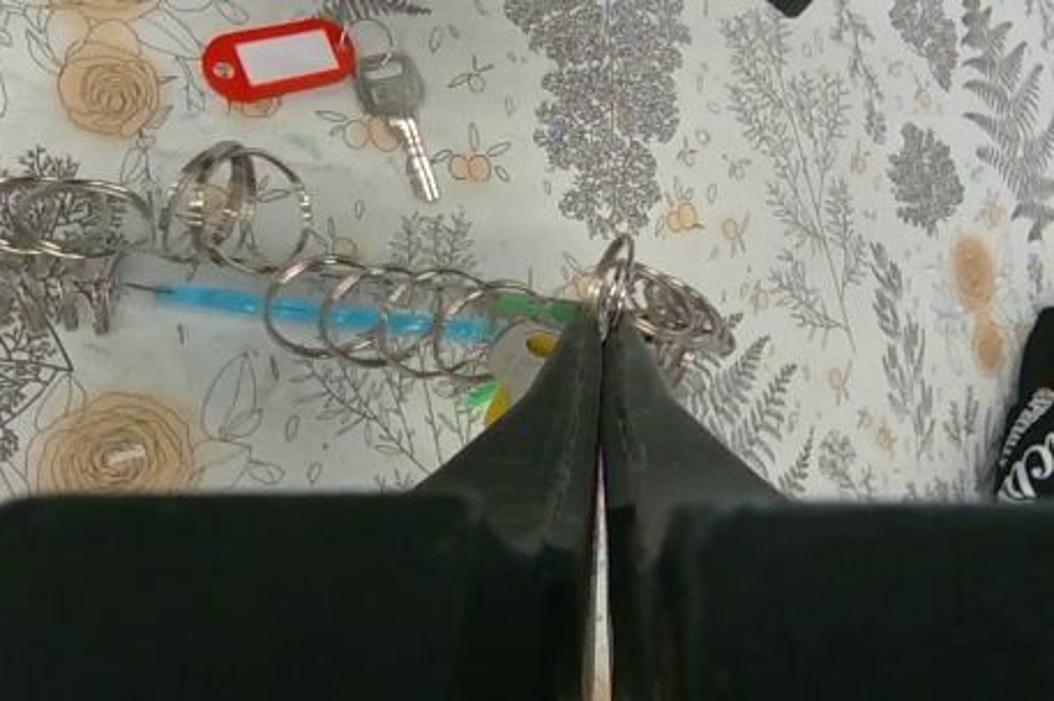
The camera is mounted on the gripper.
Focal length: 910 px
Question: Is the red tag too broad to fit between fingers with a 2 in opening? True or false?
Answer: False.

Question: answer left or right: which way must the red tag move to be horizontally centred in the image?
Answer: Right.

